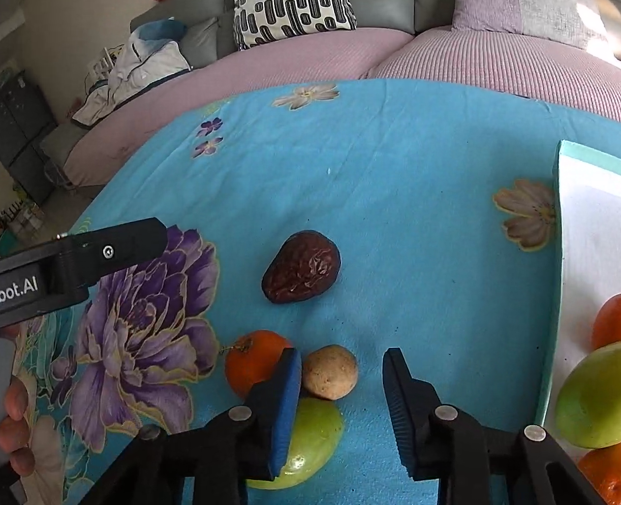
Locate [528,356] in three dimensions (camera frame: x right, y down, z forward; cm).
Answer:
(10.2, 4.7, 10.8)

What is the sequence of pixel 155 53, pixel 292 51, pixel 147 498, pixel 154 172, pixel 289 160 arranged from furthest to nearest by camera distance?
1. pixel 155 53
2. pixel 292 51
3. pixel 154 172
4. pixel 289 160
5. pixel 147 498

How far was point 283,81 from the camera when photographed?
482 mm

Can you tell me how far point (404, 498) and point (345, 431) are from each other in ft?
0.14

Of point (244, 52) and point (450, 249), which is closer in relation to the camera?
point (450, 249)

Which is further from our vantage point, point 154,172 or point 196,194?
point 154,172

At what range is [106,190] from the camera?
373 mm

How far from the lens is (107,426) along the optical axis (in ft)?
0.47

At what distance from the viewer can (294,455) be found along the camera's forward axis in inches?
3.68

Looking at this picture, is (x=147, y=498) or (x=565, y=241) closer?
(x=147, y=498)

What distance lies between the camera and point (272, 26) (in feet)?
2.29

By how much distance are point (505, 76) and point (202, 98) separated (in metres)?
0.58

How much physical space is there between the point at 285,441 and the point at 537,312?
134mm

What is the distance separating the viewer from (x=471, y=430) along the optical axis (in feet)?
0.20

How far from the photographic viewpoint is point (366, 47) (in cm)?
55.7

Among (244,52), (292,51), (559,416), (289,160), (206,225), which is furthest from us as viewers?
(244,52)

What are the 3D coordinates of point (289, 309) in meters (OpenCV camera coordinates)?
(-0.012, 0.031, 0.165)

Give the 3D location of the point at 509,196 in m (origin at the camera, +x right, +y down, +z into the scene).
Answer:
(0.134, -0.042, 0.172)

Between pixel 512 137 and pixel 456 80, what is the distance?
0.18m

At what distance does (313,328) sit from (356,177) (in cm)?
12.3

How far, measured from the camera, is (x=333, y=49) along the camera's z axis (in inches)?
21.03

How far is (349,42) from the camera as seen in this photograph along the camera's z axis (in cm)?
56.9

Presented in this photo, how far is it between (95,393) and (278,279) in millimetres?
171
